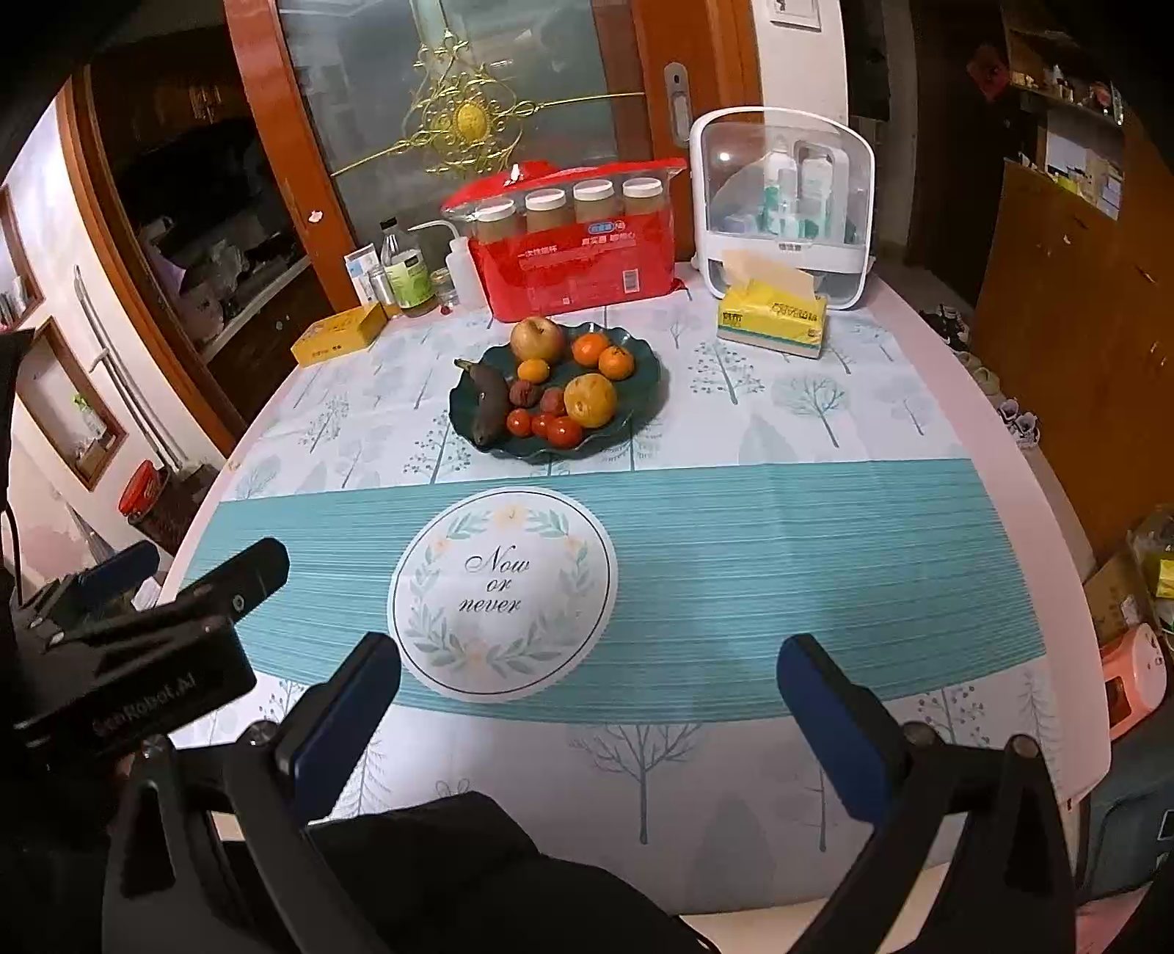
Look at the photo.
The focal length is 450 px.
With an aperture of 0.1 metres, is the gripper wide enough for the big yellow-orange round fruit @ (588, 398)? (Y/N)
Y
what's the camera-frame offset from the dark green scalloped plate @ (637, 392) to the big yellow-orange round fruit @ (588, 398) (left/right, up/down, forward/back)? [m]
left: 0.052 metres, down: 0.018 metres, back: 0.042 metres
